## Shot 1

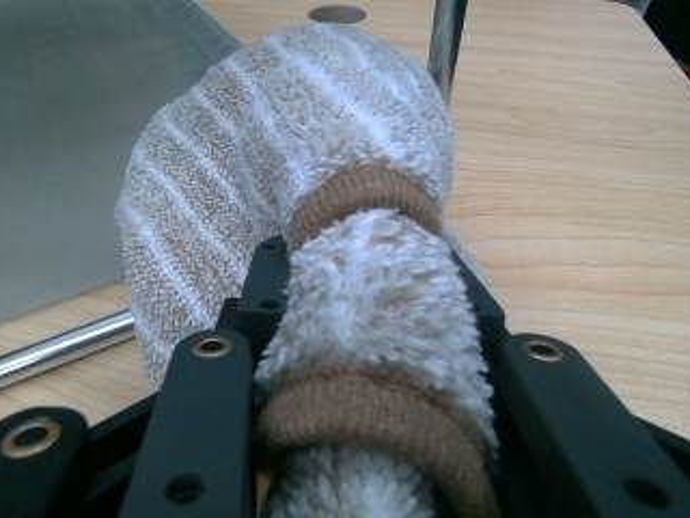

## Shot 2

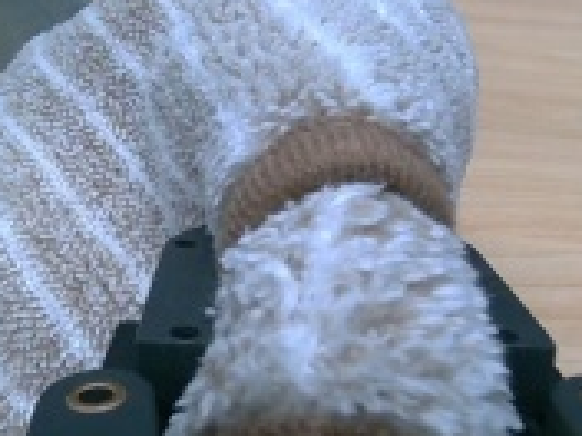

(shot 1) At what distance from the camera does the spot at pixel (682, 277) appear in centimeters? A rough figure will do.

19 cm from the camera.

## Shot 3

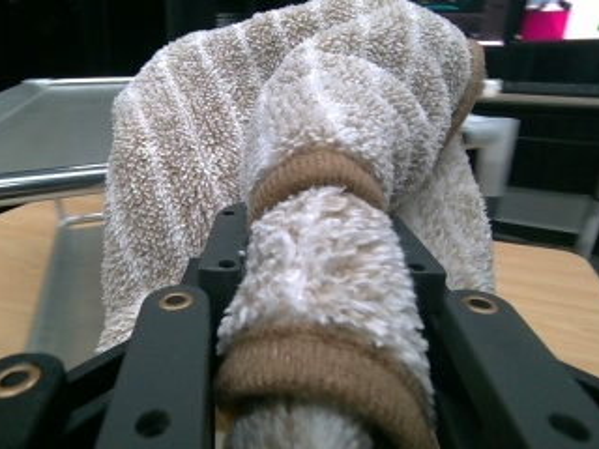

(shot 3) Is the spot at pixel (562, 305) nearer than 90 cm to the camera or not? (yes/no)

yes

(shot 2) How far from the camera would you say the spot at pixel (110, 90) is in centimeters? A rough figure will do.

Maybe 12 cm.

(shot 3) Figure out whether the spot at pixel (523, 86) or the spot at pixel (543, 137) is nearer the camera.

Closer: the spot at pixel (523, 86)

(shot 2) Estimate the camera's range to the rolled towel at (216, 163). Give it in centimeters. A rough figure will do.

About 10 cm from the camera.

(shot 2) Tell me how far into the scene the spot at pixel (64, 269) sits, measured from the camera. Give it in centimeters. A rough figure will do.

I'd say 11 cm.

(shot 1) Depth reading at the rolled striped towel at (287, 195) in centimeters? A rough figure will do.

It's 10 cm away.

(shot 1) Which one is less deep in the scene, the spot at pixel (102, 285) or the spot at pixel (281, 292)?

Going with the spot at pixel (281, 292).

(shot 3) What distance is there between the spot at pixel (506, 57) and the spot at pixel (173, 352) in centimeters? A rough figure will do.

The distance is about 176 cm.

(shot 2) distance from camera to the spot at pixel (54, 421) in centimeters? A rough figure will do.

Depth: 7 cm.

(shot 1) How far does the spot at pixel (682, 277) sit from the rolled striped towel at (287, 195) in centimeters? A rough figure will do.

Around 17 cm.

